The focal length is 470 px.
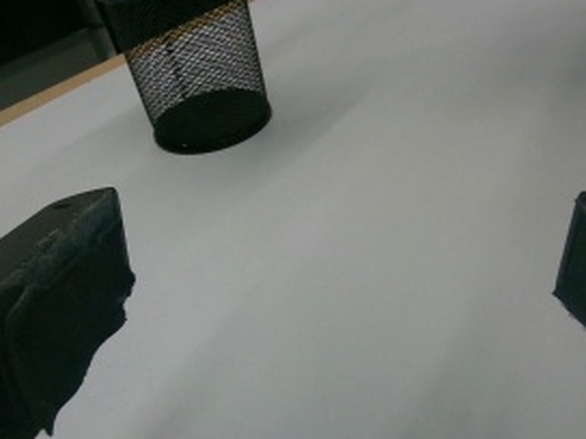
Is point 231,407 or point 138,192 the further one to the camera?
point 138,192

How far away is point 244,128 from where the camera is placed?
0.303 m

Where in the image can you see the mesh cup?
(197, 61)

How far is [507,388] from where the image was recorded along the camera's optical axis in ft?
0.475

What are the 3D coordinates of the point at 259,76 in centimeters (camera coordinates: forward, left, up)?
(30.9, 2.2, 9.4)

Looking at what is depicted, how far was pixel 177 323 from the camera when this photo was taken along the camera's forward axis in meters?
0.191

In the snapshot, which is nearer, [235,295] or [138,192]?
[235,295]

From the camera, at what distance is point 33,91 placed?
5.617ft

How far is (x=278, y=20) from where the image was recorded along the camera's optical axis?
0.516m

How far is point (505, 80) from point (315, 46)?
18.0cm

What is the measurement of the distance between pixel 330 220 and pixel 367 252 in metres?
0.029

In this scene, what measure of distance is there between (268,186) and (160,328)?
101mm

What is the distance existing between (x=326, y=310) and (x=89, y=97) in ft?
1.107

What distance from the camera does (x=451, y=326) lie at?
0.167 meters

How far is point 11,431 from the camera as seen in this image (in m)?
0.064

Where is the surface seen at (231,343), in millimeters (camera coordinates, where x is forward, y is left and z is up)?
(179, 23, -47)

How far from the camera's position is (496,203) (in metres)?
0.216

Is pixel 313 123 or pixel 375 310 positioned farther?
pixel 313 123
